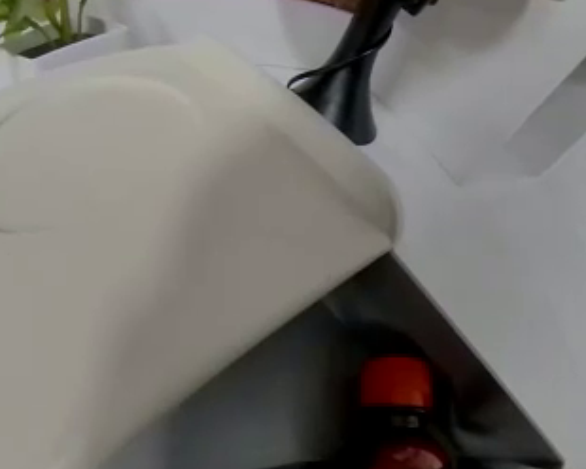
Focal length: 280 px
Distance of the point at (496, 93) from camera < 400 millimetres?
a) Yes b) No
a

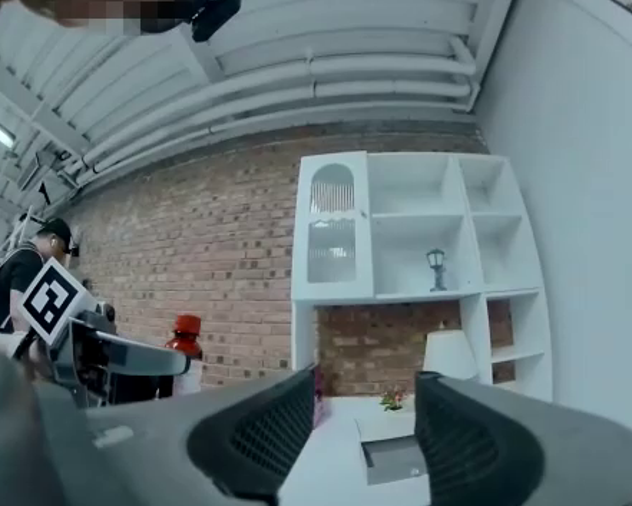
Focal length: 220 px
Distance of the point at (258, 359) from camera < 2000 millimetres?
a) No b) Yes
b

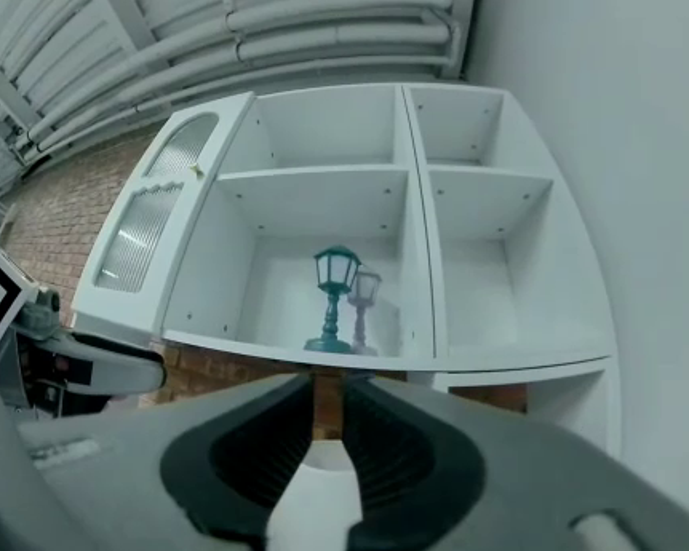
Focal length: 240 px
Distance of the point at (406, 64) from camera < 540 millimetres?
a) Yes b) No
b

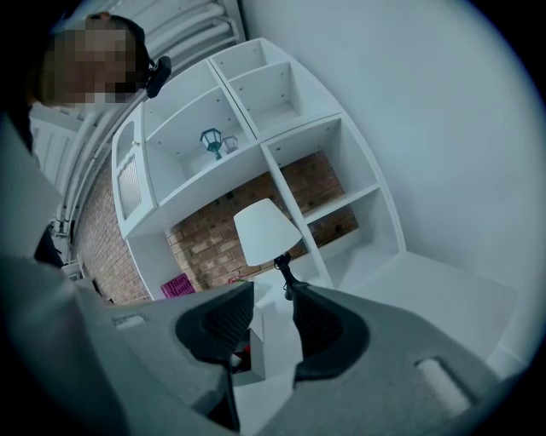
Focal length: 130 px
Distance of the point at (223, 225) from camera < 800 millimetres?
a) Yes b) No
a

